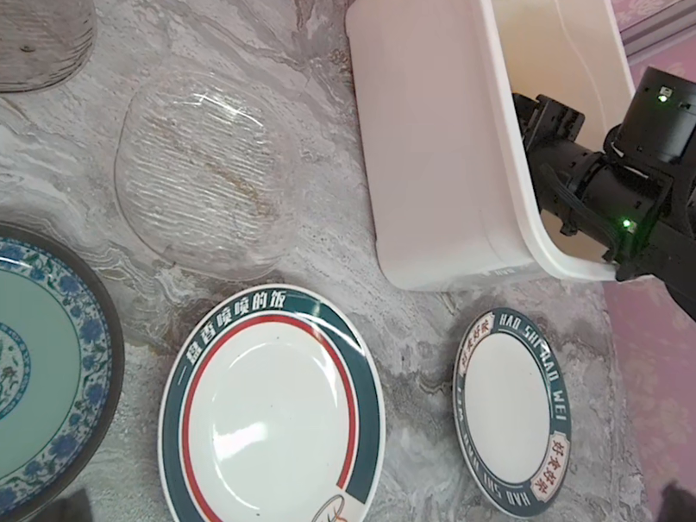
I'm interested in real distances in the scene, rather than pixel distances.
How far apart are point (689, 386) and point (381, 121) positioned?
53.5 cm

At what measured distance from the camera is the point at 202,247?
428mm

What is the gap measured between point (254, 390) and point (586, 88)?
16.87 inches

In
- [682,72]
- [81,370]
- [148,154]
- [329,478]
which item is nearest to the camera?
[81,370]

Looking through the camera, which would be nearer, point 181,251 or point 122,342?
point 122,342

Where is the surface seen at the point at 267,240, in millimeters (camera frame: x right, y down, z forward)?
(-62, -17, 463)

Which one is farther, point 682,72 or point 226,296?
point 682,72

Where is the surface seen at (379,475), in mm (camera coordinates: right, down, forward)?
(27, 158, 487)

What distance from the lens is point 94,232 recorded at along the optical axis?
1.255ft

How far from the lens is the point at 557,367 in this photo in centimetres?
64.1

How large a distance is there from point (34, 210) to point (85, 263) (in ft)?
0.150

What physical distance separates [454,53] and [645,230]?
18.7 centimetres

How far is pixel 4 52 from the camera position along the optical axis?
36.7 cm

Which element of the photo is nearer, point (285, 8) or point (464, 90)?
point (464, 90)

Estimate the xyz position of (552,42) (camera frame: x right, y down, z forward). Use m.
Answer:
(0.223, -0.223, 0.603)

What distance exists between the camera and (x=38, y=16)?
1.261ft

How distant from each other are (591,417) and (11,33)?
0.669 metres

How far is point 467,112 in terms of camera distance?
1.427 ft

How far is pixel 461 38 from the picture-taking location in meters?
0.436

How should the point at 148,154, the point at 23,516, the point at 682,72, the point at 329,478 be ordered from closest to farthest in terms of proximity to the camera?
1. the point at 23,516
2. the point at 148,154
3. the point at 329,478
4. the point at 682,72

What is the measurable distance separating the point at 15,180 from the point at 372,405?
0.293 metres

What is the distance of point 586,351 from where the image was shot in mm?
716

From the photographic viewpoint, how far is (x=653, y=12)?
0.749m
